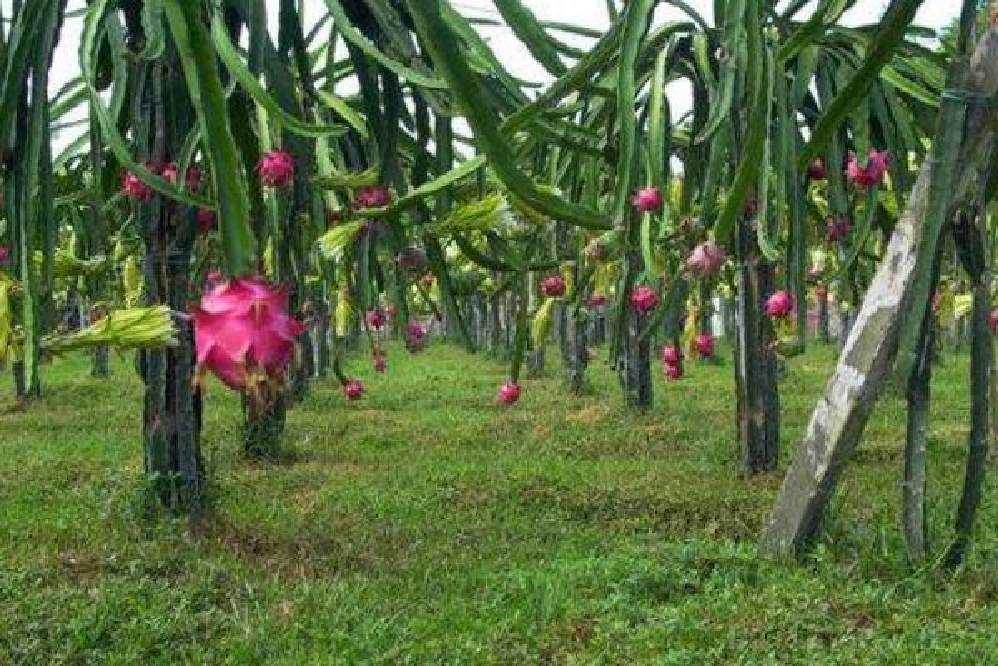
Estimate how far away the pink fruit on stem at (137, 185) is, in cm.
327.3
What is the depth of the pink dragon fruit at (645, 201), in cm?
288.5
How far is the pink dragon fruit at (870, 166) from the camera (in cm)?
332.8
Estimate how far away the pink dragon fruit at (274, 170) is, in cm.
238.5
